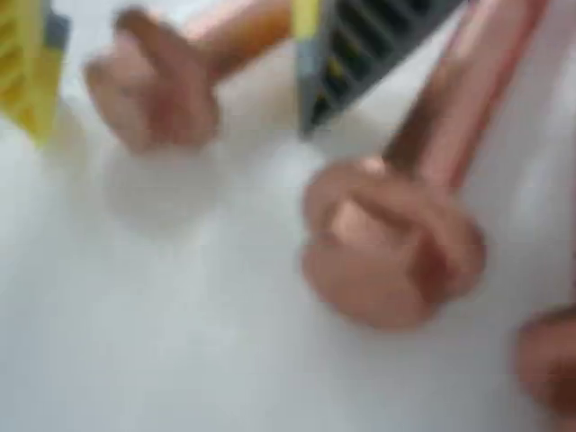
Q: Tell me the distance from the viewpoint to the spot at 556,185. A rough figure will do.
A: approx. 12 cm
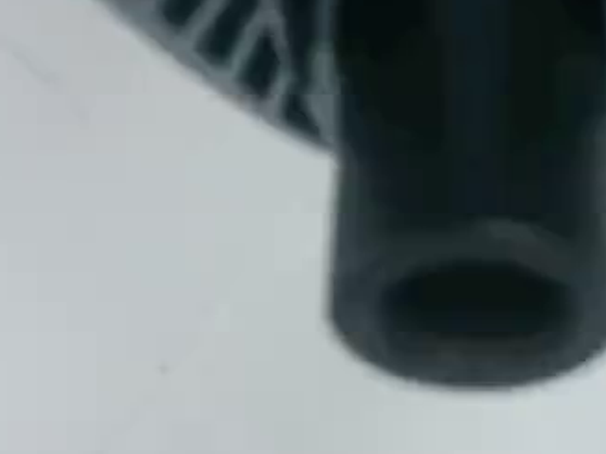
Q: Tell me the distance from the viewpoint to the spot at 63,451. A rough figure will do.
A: approx. 21 cm
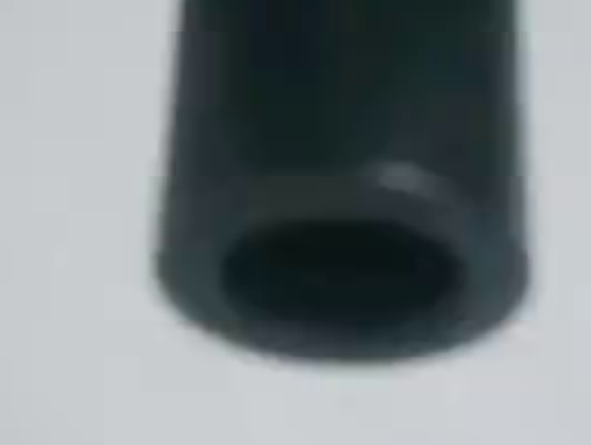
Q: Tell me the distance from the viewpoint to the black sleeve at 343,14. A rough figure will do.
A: approx. 8 cm
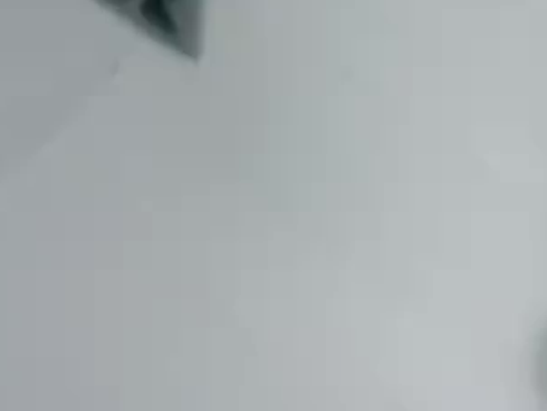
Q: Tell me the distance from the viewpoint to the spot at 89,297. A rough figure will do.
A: approx. 26 cm
